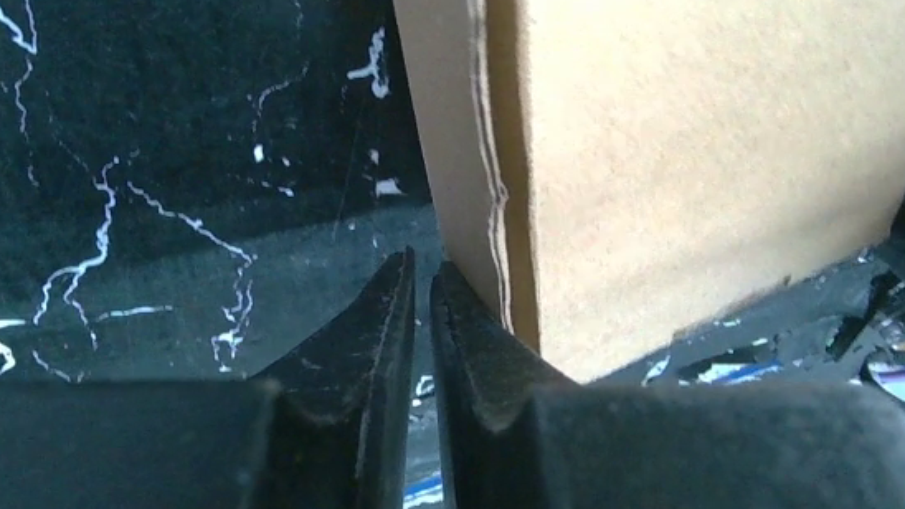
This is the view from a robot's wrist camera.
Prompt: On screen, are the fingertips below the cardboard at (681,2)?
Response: yes

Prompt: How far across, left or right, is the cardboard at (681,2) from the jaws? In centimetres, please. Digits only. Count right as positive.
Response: 3.6

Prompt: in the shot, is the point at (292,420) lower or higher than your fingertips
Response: lower

